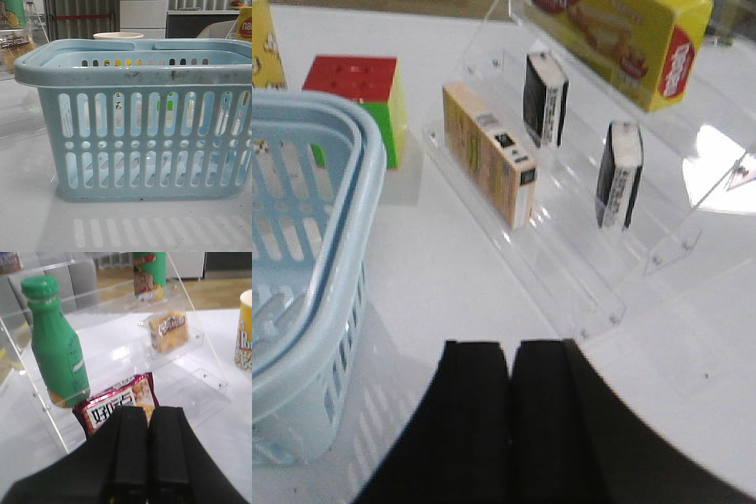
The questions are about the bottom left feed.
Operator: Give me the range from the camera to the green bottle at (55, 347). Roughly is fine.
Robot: Around 34 cm.
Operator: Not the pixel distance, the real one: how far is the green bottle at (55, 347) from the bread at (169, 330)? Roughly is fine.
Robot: Around 22 cm.
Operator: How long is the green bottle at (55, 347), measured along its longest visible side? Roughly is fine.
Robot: Around 19 cm.
